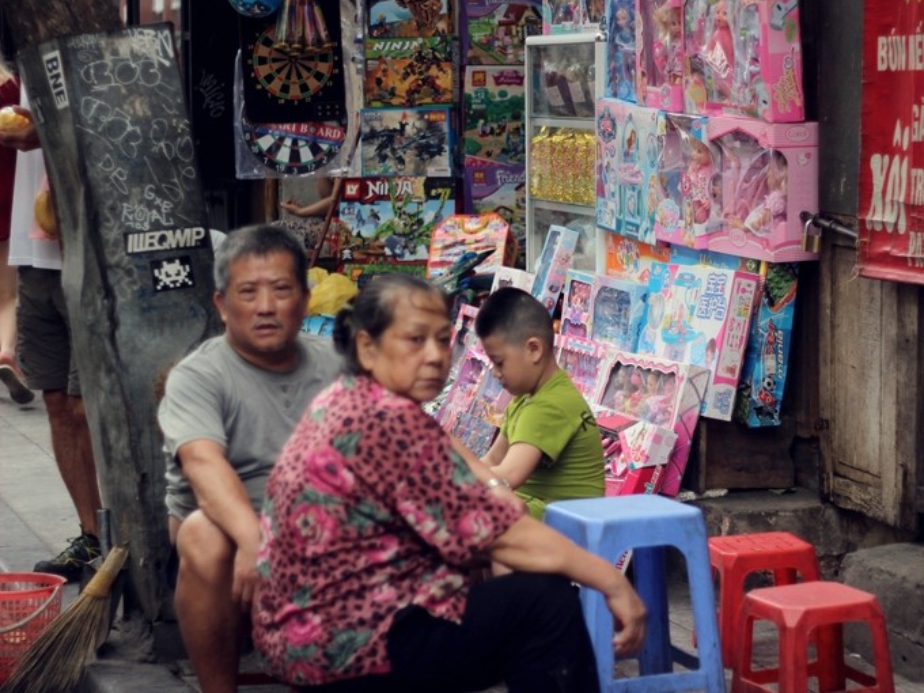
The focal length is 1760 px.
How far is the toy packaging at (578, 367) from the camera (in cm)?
750.2
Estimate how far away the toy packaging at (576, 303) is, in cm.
783.2
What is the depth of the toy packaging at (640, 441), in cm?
675.4
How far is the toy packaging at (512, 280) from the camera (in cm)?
836.7
